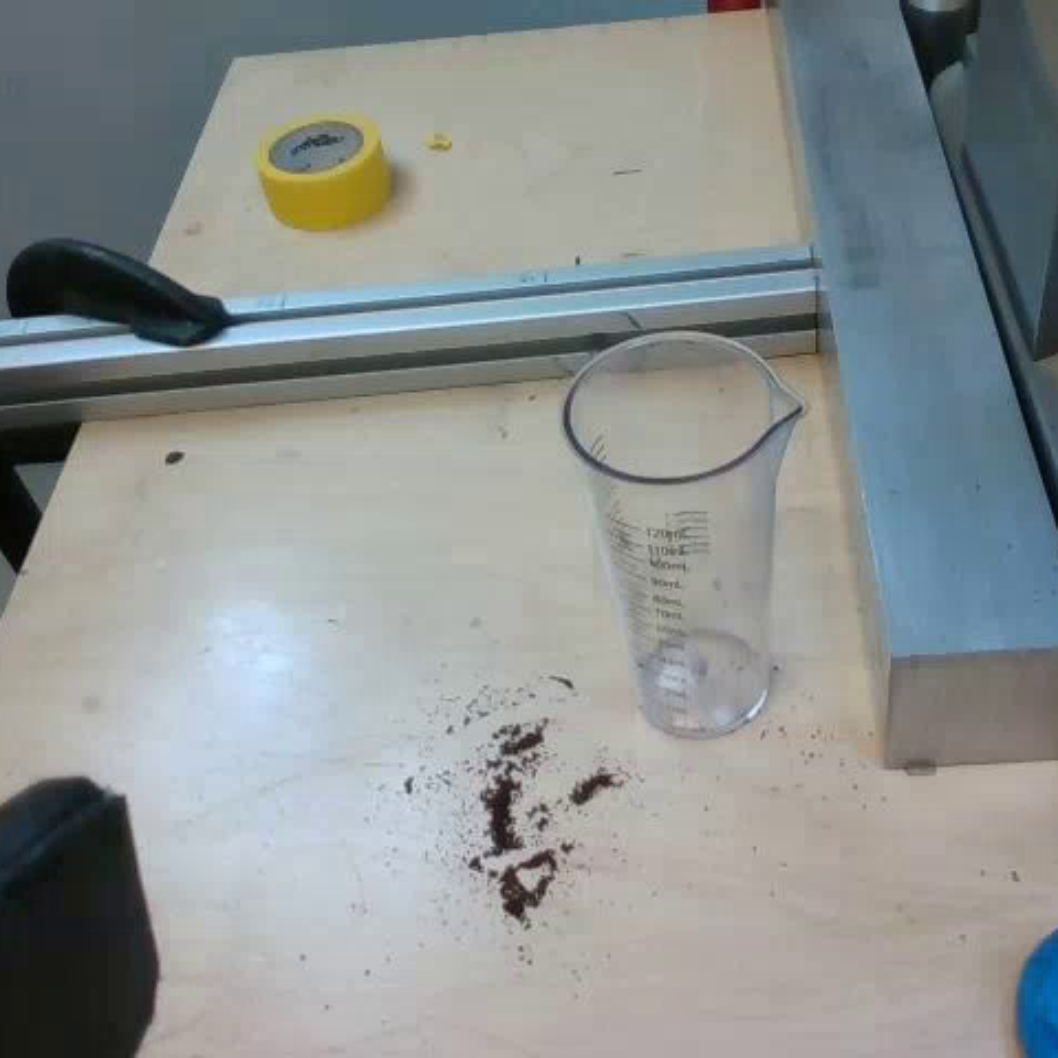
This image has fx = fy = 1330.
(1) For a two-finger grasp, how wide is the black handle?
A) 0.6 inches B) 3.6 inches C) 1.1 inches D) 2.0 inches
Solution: C) 1.1 inches
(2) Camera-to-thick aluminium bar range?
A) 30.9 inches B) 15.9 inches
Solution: B) 15.9 inches
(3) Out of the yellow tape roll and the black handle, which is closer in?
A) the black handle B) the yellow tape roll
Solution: A) the black handle
